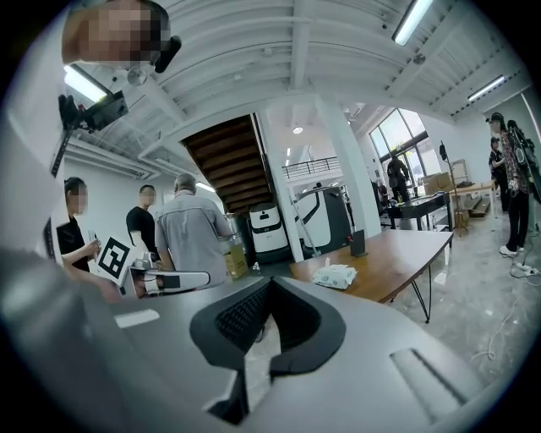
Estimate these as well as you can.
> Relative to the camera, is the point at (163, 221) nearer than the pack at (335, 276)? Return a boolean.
false
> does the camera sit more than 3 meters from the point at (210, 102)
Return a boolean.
false
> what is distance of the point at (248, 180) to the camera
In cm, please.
288.1 centimeters
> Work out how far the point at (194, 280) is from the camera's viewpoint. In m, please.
0.184 meters
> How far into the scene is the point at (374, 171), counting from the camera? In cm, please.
539.7 centimeters
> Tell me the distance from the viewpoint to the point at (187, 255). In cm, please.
73.4 centimeters
